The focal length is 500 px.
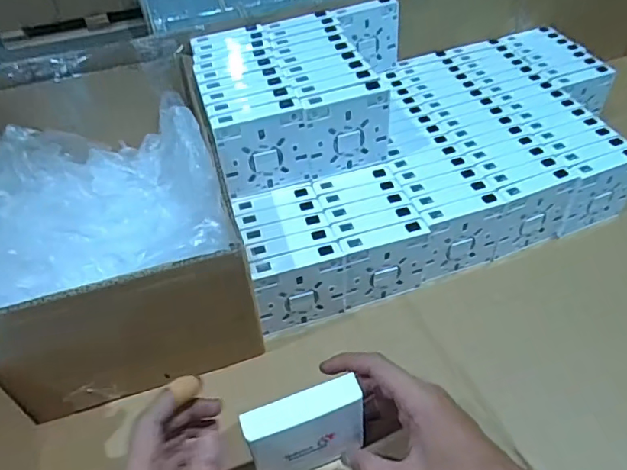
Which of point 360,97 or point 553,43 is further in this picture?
point 553,43

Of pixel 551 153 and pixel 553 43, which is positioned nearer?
pixel 551 153

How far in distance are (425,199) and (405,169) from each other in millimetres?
48

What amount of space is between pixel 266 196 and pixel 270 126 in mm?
76

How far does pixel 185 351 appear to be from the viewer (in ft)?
1.451

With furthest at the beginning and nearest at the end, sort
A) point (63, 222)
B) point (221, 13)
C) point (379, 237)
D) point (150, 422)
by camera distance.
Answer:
1. point (221, 13)
2. point (63, 222)
3. point (379, 237)
4. point (150, 422)

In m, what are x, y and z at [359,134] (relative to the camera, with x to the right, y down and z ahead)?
(0.046, -0.101, 0.502)

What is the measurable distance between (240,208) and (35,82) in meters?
0.276

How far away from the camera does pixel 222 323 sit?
42.6 cm

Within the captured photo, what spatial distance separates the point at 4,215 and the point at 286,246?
0.279 m

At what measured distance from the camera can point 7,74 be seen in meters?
0.525

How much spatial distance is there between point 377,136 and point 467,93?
0.188m

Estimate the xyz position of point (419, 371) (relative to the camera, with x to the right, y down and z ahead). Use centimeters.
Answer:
(9.7, 12.5, 45.6)

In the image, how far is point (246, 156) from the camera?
47.6 centimetres

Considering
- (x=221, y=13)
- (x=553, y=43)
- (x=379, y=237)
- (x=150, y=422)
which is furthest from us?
(x=221, y=13)

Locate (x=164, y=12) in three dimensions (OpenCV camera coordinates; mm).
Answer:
(-685, -1023, 2296)

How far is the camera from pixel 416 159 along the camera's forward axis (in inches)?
21.16

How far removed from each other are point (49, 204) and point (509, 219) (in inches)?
18.83

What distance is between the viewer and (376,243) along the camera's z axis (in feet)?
1.500

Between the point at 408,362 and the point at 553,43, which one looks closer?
the point at 408,362

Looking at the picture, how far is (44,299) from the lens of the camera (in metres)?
0.343

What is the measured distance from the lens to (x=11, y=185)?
1.705 ft

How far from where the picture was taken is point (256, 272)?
1.441 feet
